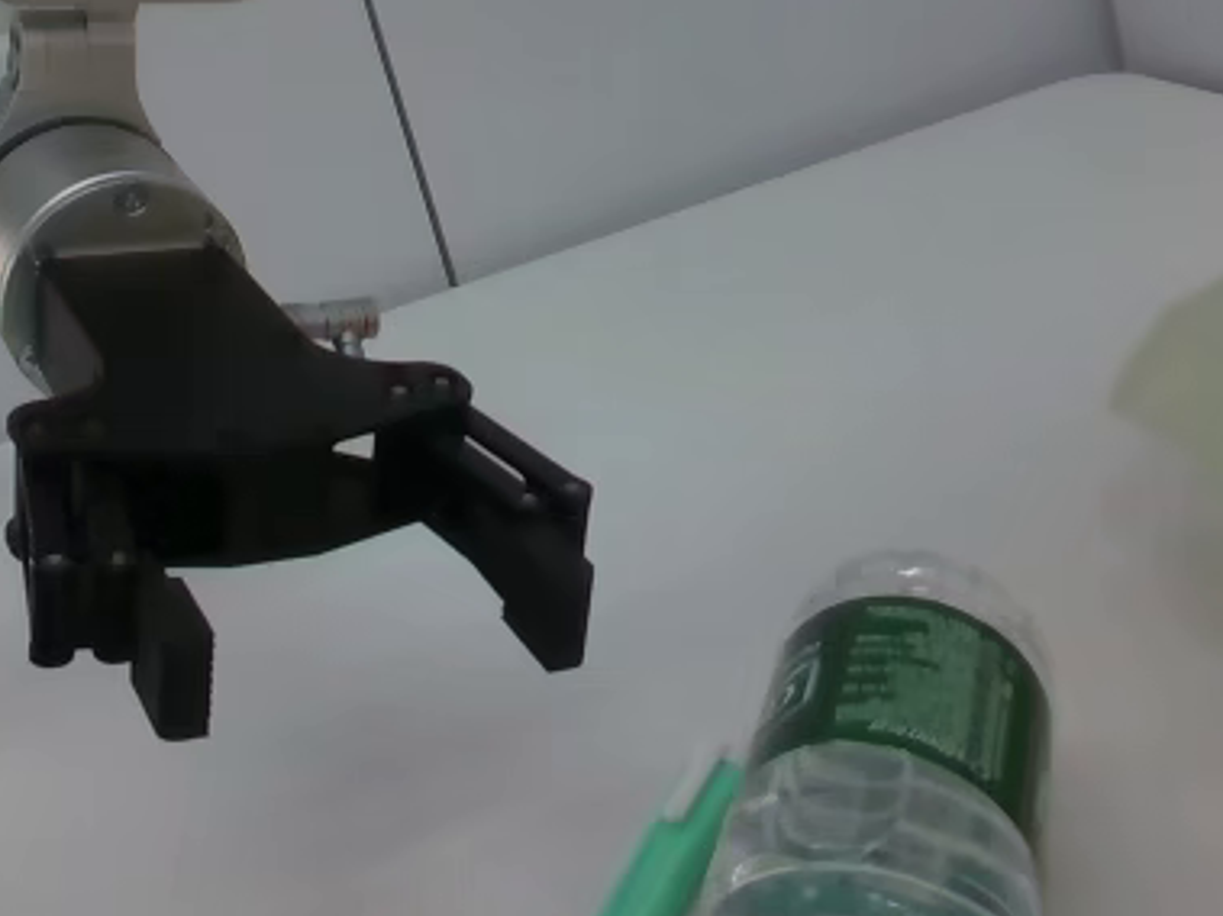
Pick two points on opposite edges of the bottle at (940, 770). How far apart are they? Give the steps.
True size ≈ 5.7 cm
Edges: (748, 761), (1045, 776)
Apparent size = √((1045 - 748)² + (776 - 761)²) = 297 px
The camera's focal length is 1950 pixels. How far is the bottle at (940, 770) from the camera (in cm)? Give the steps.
Distance from the camera = focal length × true size / apparent size = 1950 × 5.7 / 297 = 37.4 cm
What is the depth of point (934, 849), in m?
0.354
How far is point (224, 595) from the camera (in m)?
0.665
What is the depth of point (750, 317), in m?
0.775
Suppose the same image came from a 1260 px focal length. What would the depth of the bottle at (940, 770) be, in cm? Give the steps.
Distance from the camera = focal length × true size / apparent size = 1260 × 5.7 / 297 = 24.2 cm
